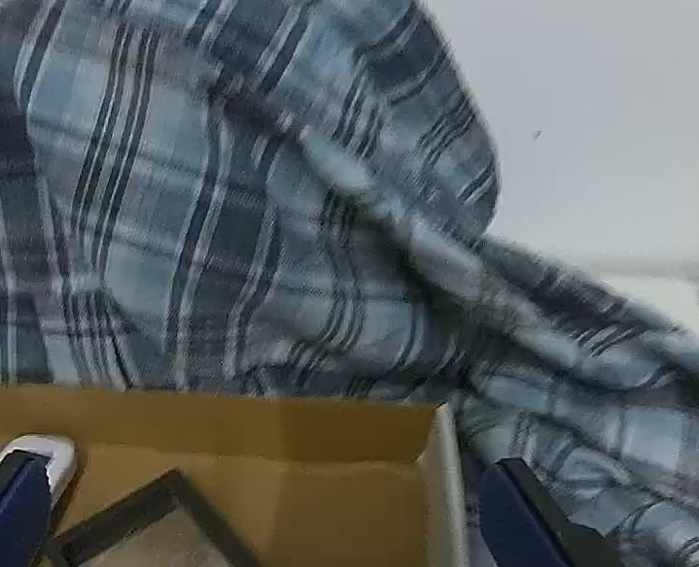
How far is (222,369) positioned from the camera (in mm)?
239

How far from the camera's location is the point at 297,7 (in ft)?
0.599

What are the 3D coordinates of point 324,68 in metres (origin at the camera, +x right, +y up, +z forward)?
(-0.007, 0.072, 0.193)

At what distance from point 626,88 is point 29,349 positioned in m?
0.354

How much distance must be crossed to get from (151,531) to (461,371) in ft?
0.492

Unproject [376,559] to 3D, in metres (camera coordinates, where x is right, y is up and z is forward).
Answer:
(0.014, -0.110, 0.223)

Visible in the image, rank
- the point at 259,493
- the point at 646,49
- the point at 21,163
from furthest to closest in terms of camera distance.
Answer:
the point at 646,49 > the point at 259,493 > the point at 21,163

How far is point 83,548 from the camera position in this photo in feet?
0.692

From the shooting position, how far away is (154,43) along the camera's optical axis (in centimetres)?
17.8

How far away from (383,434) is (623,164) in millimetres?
235

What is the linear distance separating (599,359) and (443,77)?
5.11 inches

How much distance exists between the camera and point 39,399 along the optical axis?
0.251 metres

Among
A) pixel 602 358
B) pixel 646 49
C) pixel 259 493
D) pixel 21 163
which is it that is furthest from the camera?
pixel 646 49

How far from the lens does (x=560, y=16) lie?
0.299m

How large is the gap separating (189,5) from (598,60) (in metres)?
0.244

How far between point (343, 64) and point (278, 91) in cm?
2.9

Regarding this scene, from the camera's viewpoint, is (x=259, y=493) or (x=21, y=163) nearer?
(x=21, y=163)

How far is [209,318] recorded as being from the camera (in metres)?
0.223

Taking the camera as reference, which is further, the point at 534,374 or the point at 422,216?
the point at 534,374

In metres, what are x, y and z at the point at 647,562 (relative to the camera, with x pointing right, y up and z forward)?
(0.120, -0.105, 0.194)

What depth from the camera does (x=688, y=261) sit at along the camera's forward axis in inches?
15.21

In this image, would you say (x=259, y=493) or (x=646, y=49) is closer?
(x=259, y=493)

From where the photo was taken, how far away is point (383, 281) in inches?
9.58
